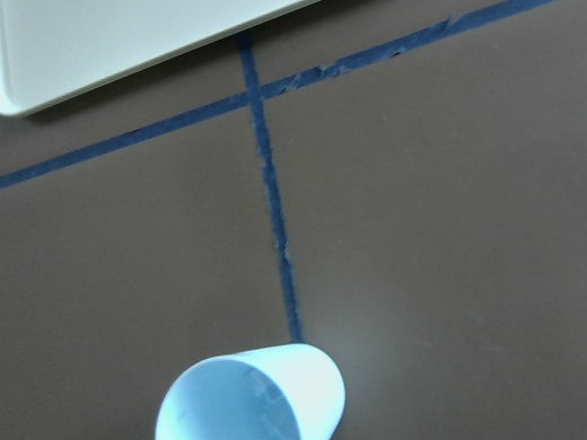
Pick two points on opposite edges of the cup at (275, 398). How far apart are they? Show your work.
Physical size: about 9.6 cm
Edge pixels: (165, 398), (344, 398)
Size in the image = 344 - 165 = 179 px
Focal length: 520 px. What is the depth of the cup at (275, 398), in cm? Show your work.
Distance from the camera = focal length * physical size / size in the image = 520 * 9.6 / 179 = 27.9 cm
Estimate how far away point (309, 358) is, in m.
0.284
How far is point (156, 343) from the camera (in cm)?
34.5
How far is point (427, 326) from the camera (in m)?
0.297
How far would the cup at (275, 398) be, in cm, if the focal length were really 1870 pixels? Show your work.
Distance from the camera = focal length * physical size / size in the image = 1870 * 9.6 / 179 = 100.3 cm
